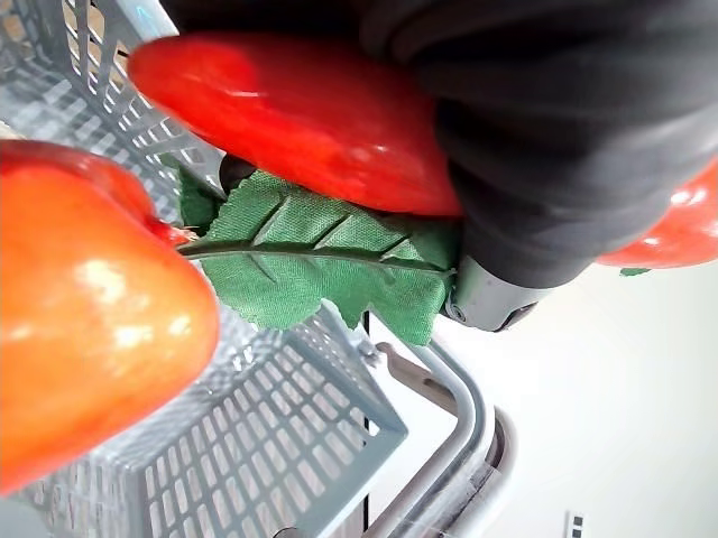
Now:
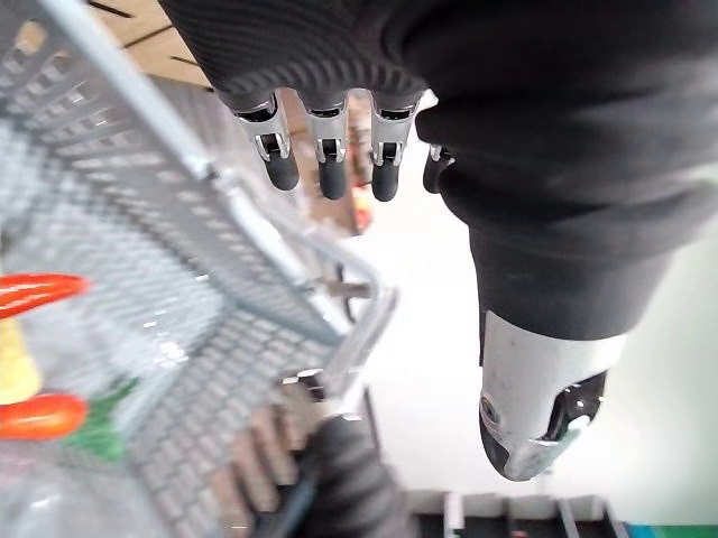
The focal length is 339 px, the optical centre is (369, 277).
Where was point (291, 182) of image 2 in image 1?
moved
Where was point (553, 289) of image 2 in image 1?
on the gripper
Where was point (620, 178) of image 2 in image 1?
on the gripper
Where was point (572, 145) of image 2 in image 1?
on the gripper
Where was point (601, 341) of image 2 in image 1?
on the gripper
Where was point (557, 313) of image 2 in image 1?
on the gripper
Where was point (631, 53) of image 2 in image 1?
on the gripper
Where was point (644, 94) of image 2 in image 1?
on the gripper
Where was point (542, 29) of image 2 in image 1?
on the gripper
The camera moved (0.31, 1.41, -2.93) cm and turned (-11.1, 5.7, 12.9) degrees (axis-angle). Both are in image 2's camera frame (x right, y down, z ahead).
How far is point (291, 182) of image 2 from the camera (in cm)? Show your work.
Same point in image 1: it moved, so can't triangulate
Depth by eye ≈ 19.3 cm
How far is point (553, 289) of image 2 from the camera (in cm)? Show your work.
Same point in image 1: it moves with the camera, so can't triangulate
Depth by eye ≈ 6.3 cm
